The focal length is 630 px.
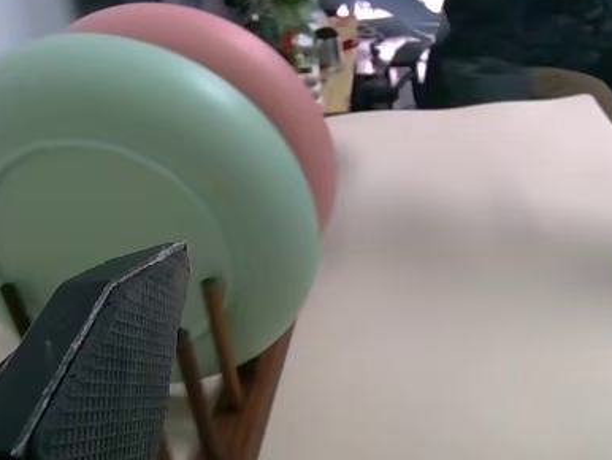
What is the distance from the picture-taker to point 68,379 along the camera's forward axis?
65 mm

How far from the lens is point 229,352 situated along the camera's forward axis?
301mm

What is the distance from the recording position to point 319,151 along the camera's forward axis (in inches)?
13.32

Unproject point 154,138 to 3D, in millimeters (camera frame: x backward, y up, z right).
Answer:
(-255, 37, -60)

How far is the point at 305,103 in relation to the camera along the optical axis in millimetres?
328

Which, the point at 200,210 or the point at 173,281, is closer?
the point at 173,281

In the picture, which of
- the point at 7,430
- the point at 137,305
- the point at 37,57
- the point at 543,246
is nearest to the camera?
the point at 7,430

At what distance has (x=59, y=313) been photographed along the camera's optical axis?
0.242ft

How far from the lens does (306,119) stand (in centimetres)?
32.9

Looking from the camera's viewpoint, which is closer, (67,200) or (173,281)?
(173,281)

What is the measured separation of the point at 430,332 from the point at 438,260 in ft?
0.259

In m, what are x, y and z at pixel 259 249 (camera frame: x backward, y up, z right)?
(-0.280, -0.009, -0.020)

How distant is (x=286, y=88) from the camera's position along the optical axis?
1.050 ft

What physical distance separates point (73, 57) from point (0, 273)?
11.6cm

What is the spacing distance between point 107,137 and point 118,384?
198 millimetres

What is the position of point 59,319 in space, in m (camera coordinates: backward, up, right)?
(-0.073, -0.010, -0.028)

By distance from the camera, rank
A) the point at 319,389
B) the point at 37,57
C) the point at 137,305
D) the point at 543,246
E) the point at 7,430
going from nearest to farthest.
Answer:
the point at 7,430 → the point at 137,305 → the point at 37,57 → the point at 319,389 → the point at 543,246

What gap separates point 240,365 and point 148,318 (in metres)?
0.271

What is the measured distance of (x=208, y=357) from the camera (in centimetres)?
30.8

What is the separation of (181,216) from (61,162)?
0.054m

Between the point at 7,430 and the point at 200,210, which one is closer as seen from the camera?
the point at 7,430

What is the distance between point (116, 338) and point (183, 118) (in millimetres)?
187

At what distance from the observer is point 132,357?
0.264 feet
